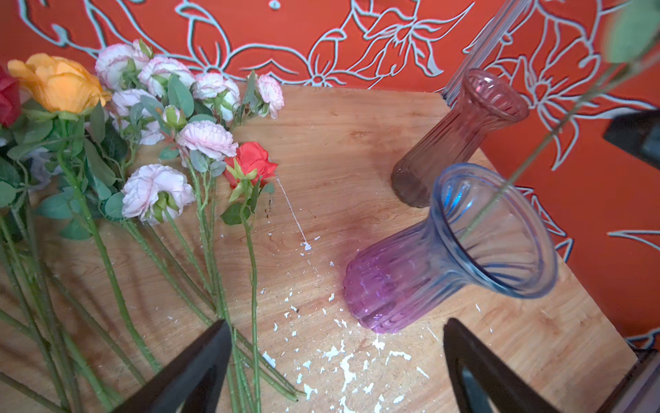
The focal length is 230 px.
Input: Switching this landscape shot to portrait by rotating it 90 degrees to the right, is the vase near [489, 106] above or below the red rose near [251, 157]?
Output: Below
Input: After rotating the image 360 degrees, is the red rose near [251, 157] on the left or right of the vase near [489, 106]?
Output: Left
